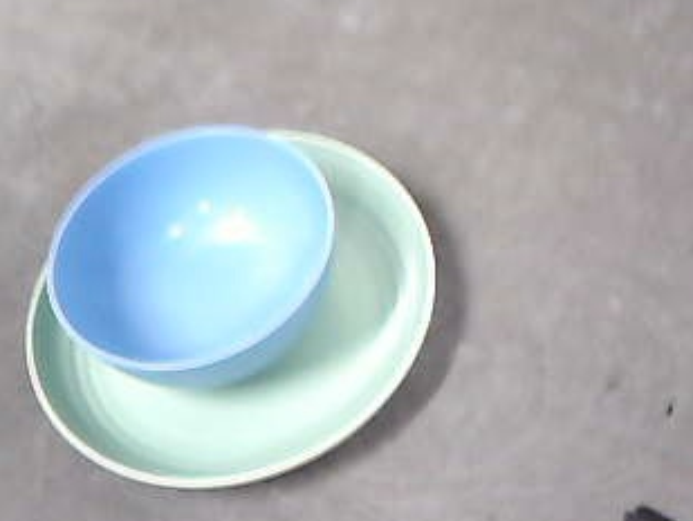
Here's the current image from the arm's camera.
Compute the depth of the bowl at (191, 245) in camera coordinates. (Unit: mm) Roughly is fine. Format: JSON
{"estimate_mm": 502}

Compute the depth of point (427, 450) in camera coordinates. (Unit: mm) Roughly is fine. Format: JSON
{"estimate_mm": 436}

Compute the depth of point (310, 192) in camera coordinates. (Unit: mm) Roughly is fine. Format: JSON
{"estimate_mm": 472}

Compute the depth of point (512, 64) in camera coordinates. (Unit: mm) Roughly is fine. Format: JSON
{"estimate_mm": 563}

